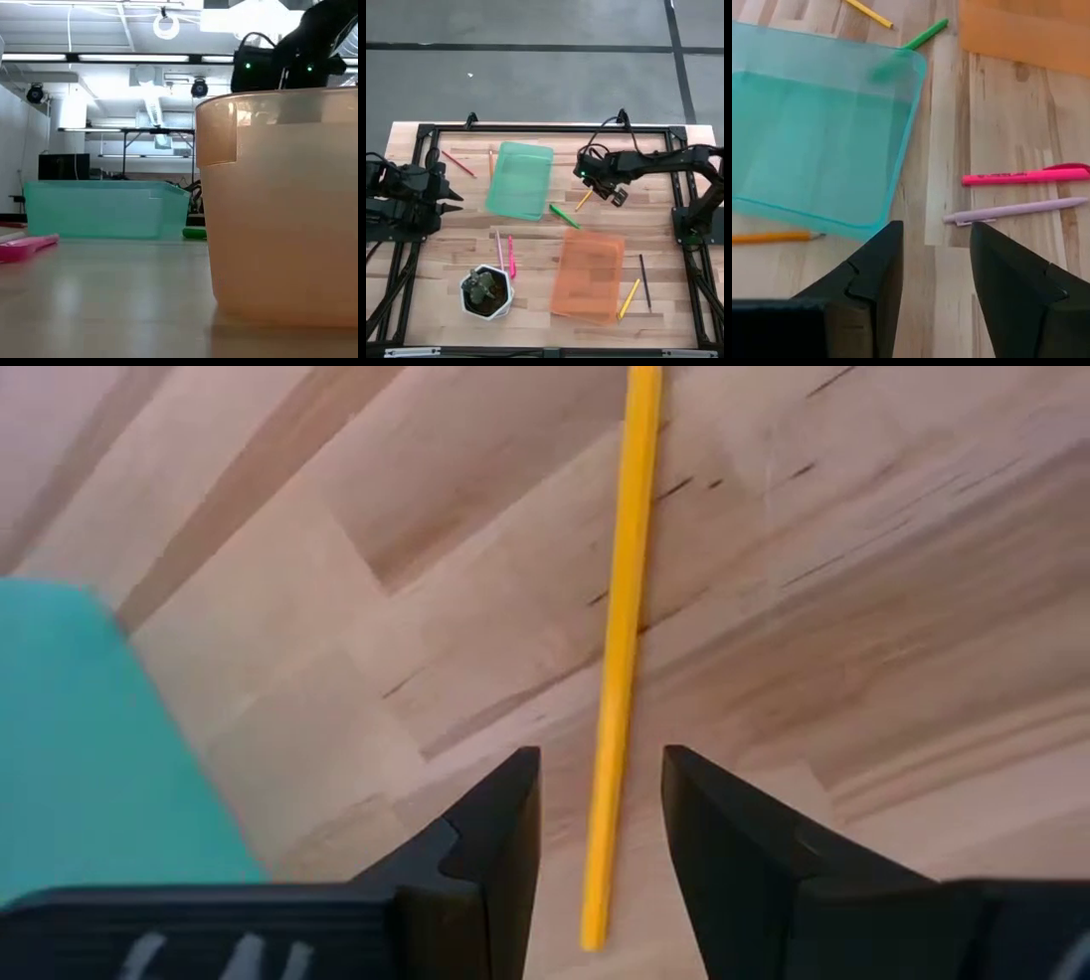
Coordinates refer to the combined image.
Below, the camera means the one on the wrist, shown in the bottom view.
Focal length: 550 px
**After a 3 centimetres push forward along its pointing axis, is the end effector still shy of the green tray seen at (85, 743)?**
yes

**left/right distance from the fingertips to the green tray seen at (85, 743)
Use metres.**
0.160 metres to the left

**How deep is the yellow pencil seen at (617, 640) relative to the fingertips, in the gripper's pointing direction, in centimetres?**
4.1 centimetres

